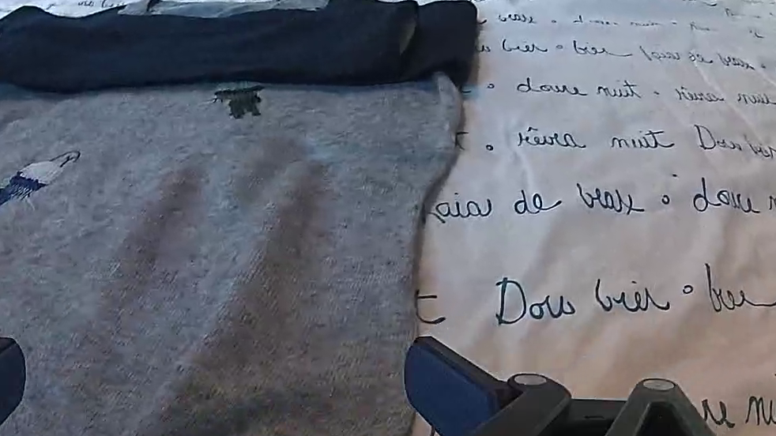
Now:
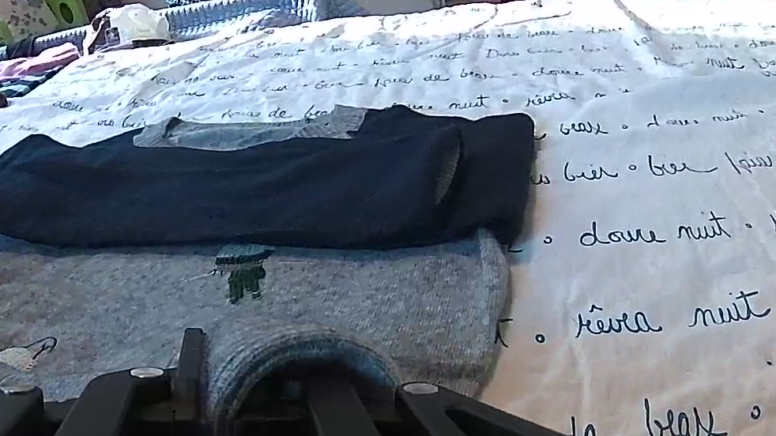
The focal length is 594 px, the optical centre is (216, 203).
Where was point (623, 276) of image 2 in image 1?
[553, 112]
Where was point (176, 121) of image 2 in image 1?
[156, 0]
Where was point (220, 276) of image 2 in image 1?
[220, 102]
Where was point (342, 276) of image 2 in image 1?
[326, 101]
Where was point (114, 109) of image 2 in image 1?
out of view
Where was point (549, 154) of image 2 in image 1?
[489, 33]
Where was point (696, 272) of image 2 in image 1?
[612, 116]
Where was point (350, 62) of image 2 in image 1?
out of view
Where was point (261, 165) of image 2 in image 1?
[244, 27]
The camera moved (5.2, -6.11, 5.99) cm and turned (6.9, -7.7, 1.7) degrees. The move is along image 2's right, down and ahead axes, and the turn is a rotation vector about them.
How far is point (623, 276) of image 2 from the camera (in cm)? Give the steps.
Match in image 1: (553, 112)
Lens distortion: too large to triangulate
Depth ≈ 23.7 cm
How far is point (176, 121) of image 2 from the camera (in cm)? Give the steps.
Match in image 1: (156, 0)
Lens distortion: too large to triangulate
Depth ≈ 56.7 cm
